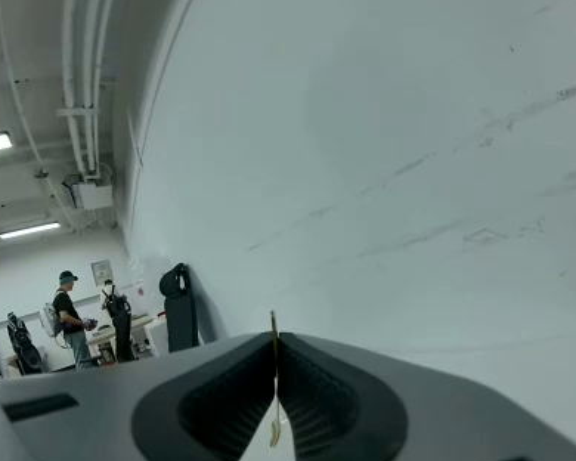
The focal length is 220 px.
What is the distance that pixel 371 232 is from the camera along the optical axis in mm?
390

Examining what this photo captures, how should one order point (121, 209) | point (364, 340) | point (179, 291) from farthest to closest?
point (121, 209) > point (179, 291) > point (364, 340)

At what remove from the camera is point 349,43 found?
0.325 meters

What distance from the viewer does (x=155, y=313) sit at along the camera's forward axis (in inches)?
56.18

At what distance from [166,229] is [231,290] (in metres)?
0.875

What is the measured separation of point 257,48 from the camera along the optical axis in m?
0.478

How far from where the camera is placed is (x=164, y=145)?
1.131 meters

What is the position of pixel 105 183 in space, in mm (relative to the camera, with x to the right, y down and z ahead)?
(-2880, -731, 2889)

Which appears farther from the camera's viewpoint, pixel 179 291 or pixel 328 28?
pixel 179 291

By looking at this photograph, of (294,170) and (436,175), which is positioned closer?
(436,175)

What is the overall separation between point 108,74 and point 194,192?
93.36 inches

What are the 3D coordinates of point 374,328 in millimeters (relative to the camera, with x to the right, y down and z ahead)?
(178, 202, 423)

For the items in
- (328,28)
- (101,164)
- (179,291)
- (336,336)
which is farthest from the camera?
(101,164)

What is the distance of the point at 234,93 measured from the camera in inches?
23.10

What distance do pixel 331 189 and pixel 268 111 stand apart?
0.262 m

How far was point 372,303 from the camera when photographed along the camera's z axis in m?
0.415

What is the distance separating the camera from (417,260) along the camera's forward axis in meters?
0.339

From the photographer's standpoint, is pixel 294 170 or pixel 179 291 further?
pixel 179 291

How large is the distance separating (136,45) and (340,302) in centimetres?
260.7

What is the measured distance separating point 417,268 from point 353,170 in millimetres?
202

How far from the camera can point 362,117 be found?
0.351m

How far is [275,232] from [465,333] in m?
0.465

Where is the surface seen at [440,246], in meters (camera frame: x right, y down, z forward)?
(0.236, 0.024, 0.307)
